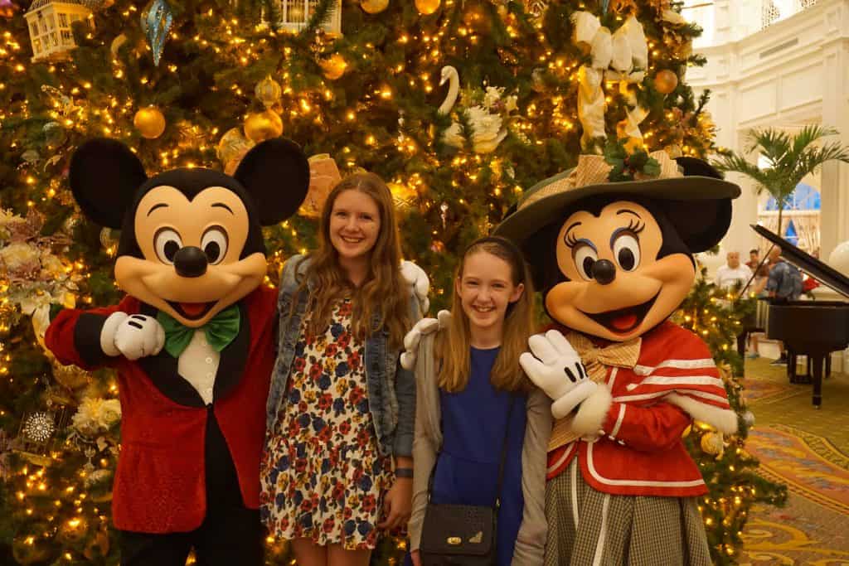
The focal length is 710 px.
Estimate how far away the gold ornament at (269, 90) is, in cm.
283.0
